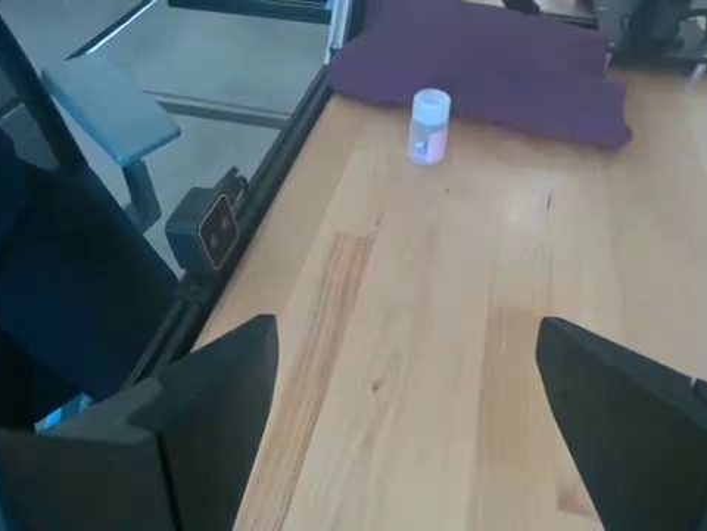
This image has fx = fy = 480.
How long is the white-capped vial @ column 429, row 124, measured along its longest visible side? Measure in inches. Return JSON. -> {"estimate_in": 2.6}
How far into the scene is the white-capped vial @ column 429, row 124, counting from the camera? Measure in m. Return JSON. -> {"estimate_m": 0.411}
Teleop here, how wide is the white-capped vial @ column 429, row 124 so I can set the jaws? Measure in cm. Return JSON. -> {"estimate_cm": 3.3}
